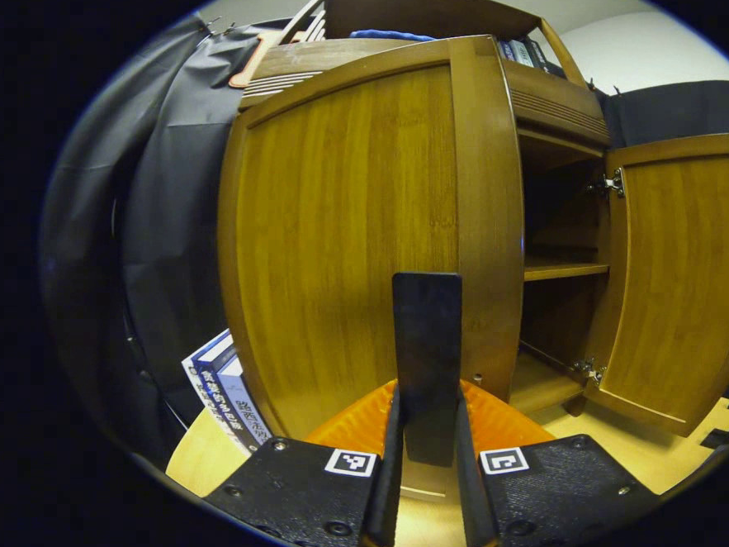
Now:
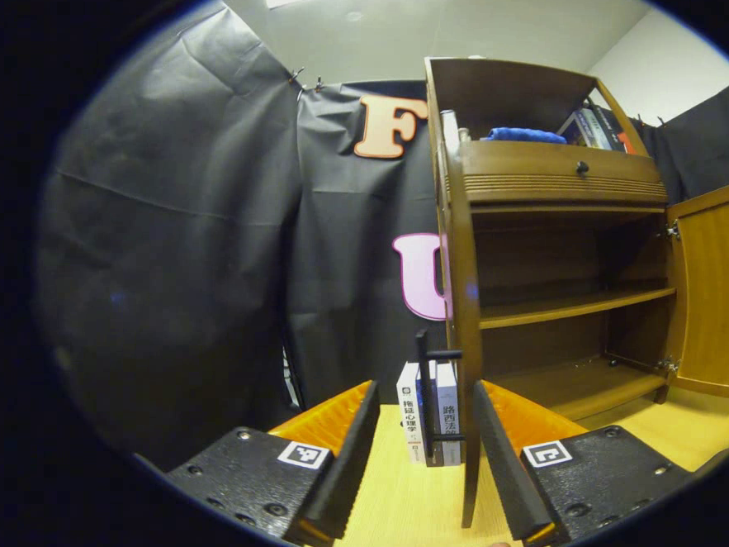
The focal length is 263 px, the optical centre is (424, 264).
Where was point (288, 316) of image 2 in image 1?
[123, 269]
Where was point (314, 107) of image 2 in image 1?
[211, 48]
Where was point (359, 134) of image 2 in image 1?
[240, 66]
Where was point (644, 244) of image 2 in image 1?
[570, 199]
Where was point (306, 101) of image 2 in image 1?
[208, 43]
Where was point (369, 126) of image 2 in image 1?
[254, 58]
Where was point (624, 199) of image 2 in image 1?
[536, 117]
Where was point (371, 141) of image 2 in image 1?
[249, 70]
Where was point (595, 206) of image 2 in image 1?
hidden
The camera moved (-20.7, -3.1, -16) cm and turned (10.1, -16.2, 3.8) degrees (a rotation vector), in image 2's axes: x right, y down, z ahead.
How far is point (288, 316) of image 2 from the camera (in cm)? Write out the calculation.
Same point in image 1: (123, 269)
Lens distortion: too large to triangulate
Depth ≈ 59.0 cm
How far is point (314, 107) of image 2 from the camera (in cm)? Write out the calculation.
Same point in image 1: (211, 48)
Lens distortion: too large to triangulate
Depth ≈ 76.6 cm
